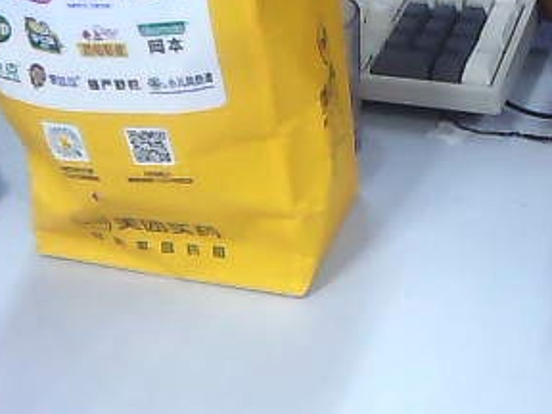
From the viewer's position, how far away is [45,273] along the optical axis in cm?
46.5

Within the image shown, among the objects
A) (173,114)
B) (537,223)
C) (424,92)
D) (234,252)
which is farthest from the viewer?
(424,92)

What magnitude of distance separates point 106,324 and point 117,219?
51 mm

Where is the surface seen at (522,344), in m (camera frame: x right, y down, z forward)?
(0.110, 0.061, 0.389)

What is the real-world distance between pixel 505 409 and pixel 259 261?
13.3 centimetres

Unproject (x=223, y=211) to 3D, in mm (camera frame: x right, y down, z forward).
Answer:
(-24, 2, 403)

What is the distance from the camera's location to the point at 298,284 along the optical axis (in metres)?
0.425

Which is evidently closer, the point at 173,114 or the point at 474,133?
the point at 173,114

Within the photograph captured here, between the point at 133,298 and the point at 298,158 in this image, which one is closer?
the point at 298,158

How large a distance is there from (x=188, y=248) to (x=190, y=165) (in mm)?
65

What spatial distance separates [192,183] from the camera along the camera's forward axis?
15.39 inches

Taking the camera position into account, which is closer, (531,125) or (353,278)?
(353,278)

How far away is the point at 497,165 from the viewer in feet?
1.660

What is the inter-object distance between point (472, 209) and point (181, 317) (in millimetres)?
168

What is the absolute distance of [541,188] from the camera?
0.484m

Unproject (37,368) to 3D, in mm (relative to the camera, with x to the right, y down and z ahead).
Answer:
(-108, 73, 408)

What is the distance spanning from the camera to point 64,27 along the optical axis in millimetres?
352

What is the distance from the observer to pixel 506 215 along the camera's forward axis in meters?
0.467

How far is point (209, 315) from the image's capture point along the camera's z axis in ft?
1.398

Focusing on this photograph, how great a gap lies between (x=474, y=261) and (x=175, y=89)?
18.0 cm

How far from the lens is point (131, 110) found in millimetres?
369

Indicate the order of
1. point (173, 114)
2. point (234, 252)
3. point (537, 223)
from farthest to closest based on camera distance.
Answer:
1. point (537, 223)
2. point (234, 252)
3. point (173, 114)

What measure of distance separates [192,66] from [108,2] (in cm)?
4.0
